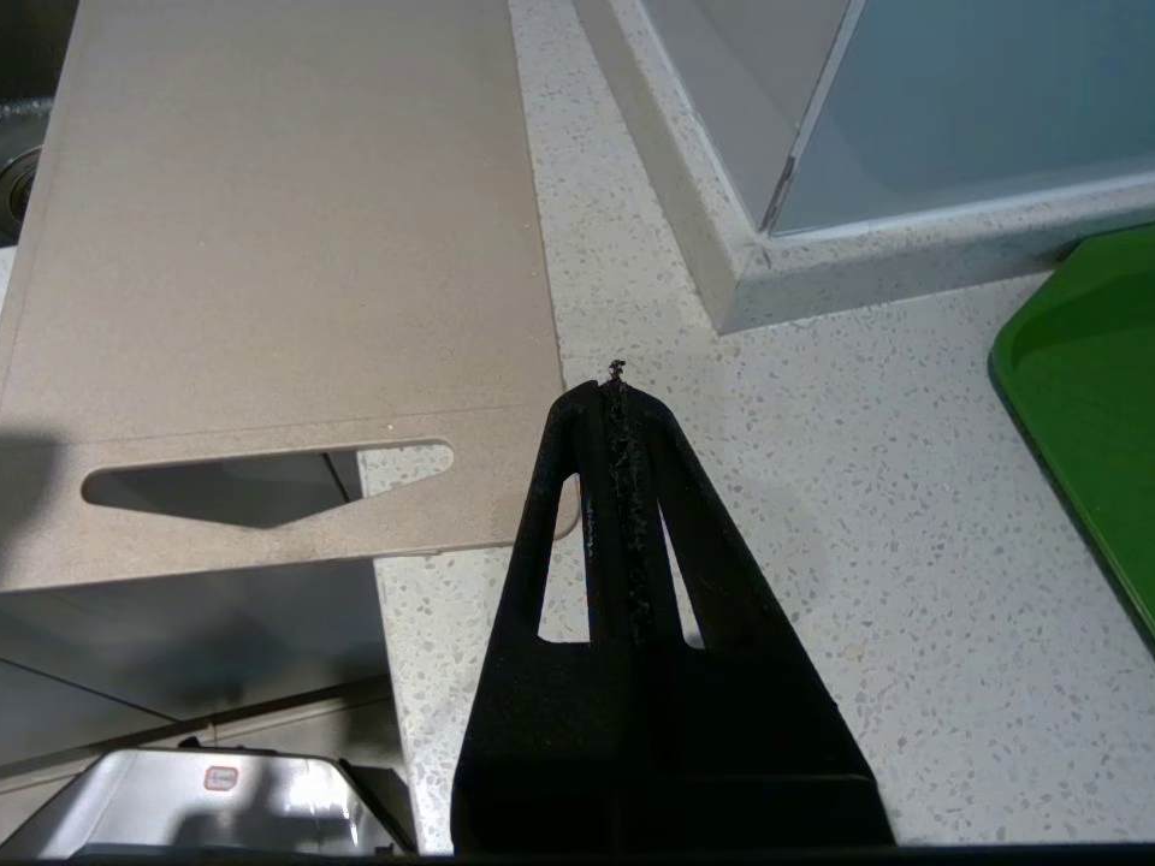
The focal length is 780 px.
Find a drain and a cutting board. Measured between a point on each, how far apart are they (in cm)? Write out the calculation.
Drain: pixel (10, 194), depth ≈ 65.7 cm
Cutting board: pixel (277, 290), depth ≈ 35.8 cm
Gap in the image plane ≈ 35.8 cm
Depth gap = 65.7 − 35.8 = 29.9 cm
Distance = √(gap in the image plane² + depth gap²) = √(35.8² + 29.9²) = 46.6 cm
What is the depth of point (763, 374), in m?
0.348
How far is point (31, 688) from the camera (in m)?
0.727
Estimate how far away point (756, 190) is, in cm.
31.6
